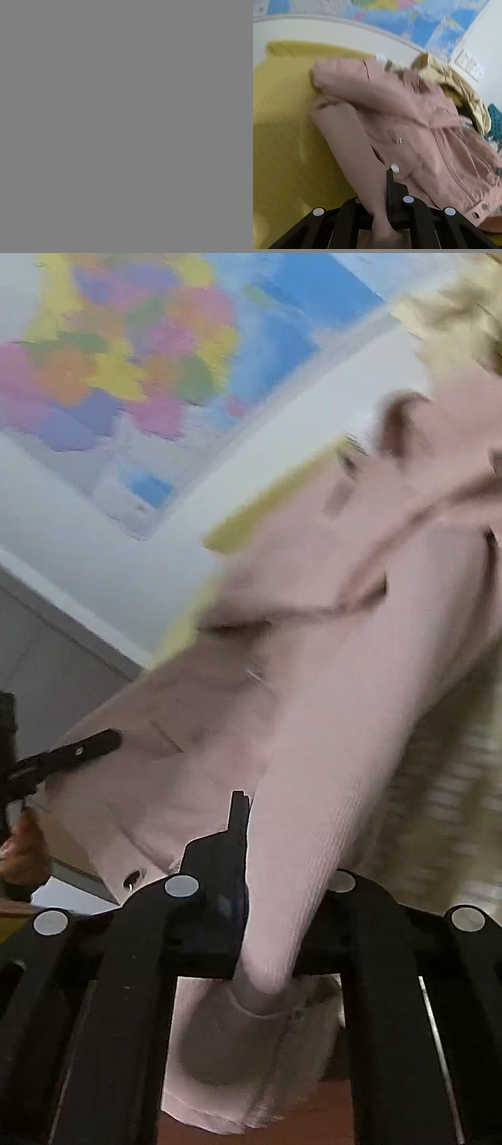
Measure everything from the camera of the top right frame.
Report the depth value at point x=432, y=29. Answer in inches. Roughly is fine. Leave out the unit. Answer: 16
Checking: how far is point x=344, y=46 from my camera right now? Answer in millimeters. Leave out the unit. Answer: 417
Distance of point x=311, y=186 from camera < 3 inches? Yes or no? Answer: no
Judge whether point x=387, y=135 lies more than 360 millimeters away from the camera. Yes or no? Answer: no
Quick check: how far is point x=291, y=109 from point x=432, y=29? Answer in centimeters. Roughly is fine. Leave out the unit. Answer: 53
